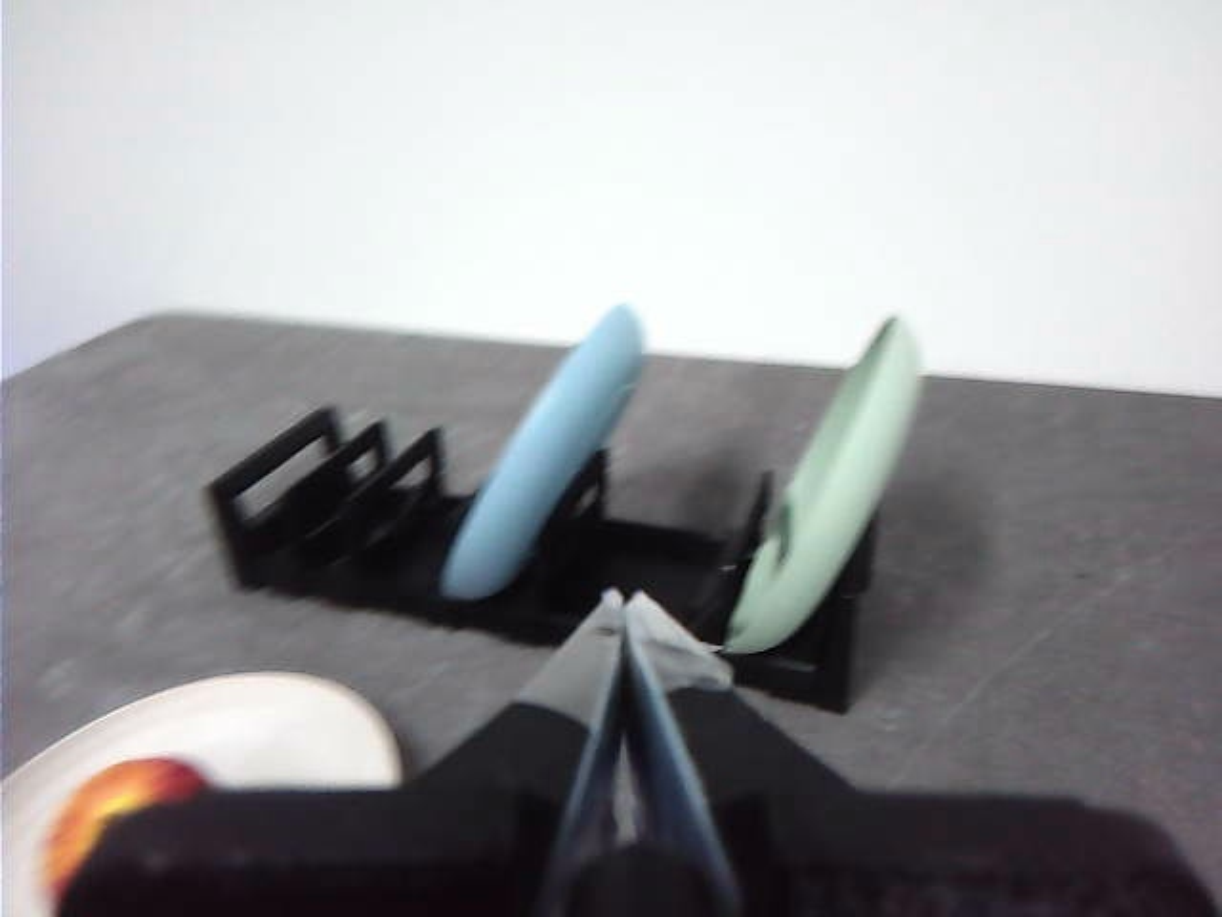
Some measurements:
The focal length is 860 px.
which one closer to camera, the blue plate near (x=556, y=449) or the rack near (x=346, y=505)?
The blue plate.
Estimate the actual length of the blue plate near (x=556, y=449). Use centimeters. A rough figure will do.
Roughly 19 cm.
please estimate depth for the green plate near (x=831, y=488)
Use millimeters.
Roughly 382 mm.
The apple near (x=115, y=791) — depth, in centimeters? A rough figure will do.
Roughly 35 cm.
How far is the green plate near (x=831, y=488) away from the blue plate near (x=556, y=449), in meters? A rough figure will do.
Roughly 0.13 m.
